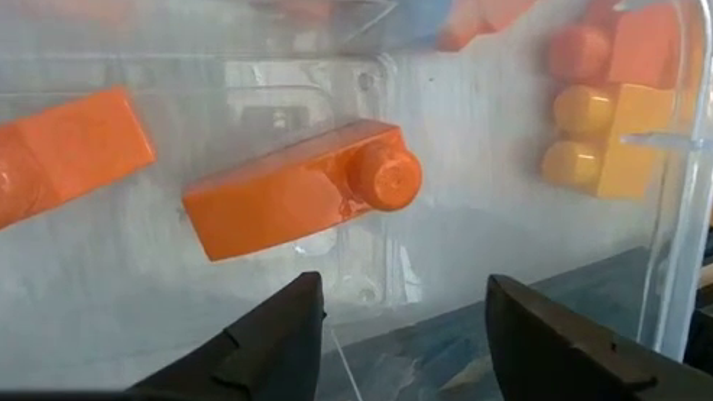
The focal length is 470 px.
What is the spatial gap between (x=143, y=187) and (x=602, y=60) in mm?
240

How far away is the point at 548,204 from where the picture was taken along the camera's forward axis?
11.55 inches

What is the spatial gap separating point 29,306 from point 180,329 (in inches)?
2.58

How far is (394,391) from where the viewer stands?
10.50 inches

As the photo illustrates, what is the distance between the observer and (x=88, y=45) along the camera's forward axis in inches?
7.80

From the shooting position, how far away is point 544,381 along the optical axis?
81 millimetres

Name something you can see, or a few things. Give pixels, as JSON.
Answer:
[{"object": "clear bin", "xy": [692, 128]}]

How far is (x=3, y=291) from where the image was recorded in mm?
205

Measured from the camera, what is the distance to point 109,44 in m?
0.200

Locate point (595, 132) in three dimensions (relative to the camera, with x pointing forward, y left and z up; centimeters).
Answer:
(25.9, -13.3, 3.8)

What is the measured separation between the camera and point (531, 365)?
0.282 ft

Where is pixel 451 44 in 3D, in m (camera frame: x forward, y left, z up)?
(0.225, -0.046, 0.074)

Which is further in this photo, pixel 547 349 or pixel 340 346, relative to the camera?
pixel 340 346

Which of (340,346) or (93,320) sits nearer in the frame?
(93,320)

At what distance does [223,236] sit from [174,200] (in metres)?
0.045

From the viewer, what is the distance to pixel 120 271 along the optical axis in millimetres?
219

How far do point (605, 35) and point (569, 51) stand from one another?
0.73 inches

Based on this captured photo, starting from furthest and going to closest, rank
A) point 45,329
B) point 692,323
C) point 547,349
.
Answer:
point 692,323, point 45,329, point 547,349
